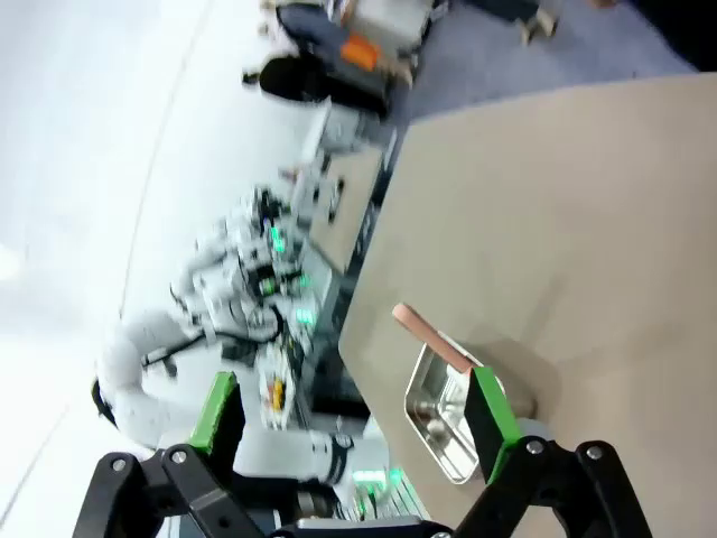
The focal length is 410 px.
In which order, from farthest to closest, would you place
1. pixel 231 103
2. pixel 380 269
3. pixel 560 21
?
1. pixel 231 103
2. pixel 560 21
3. pixel 380 269

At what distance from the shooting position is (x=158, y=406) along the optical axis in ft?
2.53

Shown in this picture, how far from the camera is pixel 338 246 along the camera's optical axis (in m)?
2.10

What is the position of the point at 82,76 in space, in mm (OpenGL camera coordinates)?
(-2867, 2059, -3138)

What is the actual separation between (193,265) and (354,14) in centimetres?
307.6

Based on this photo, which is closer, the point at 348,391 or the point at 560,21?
the point at 560,21

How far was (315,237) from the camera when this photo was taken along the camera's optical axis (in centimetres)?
264.9

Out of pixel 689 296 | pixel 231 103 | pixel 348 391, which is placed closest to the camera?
pixel 689 296

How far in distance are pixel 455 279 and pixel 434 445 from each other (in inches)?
10.07

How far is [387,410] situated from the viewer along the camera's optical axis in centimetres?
69.9

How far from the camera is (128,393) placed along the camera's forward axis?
75.0 cm

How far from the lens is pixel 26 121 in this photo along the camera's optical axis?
10.031 ft

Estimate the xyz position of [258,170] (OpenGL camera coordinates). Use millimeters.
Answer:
(-1062, 1099, -4073)

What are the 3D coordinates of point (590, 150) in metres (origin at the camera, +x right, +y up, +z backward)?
(0.263, 0.143, -0.396)

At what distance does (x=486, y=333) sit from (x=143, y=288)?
437.1 cm

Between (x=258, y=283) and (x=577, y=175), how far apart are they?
32.04 inches

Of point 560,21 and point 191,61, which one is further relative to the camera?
point 191,61

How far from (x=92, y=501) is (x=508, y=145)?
612 millimetres

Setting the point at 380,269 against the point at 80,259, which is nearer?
the point at 380,269

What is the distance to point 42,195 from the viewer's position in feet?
11.06

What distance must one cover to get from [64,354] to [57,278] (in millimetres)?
926

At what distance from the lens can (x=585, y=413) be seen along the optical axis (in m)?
0.33

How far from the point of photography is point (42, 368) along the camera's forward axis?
3584 mm
